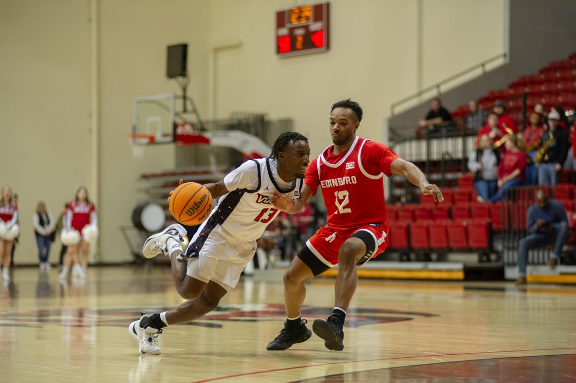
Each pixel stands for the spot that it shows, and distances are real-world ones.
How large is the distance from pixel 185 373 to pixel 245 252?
1.30 metres

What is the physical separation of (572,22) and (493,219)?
8420 millimetres

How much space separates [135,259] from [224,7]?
9.03m

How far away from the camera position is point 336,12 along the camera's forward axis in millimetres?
23578

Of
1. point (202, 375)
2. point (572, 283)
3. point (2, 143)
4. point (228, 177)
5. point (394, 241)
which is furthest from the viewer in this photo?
point (2, 143)

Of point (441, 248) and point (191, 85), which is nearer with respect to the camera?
point (441, 248)

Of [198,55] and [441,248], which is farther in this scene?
[198,55]

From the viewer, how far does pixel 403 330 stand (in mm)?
7098

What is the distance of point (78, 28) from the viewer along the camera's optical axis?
79.5 feet

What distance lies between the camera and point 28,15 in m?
23.3

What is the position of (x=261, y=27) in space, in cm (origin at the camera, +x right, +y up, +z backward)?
(-86, 533, -2559)

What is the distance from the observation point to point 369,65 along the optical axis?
23156 millimetres

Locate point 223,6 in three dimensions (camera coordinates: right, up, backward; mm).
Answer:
(-2202, 6303, -26891)

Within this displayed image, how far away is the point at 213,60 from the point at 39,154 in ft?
22.3

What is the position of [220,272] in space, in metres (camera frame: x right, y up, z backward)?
(-0.49, -0.58, -5.68)

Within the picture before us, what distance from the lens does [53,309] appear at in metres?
9.46

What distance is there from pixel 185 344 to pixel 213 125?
2046cm

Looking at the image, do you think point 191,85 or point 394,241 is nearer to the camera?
point 394,241

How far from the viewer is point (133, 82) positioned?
25219mm

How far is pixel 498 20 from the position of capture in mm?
20797

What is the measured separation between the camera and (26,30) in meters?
23.3

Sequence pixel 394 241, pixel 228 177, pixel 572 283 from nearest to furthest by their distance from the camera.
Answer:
pixel 228 177, pixel 572 283, pixel 394 241

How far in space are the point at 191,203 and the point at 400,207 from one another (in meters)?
11.8
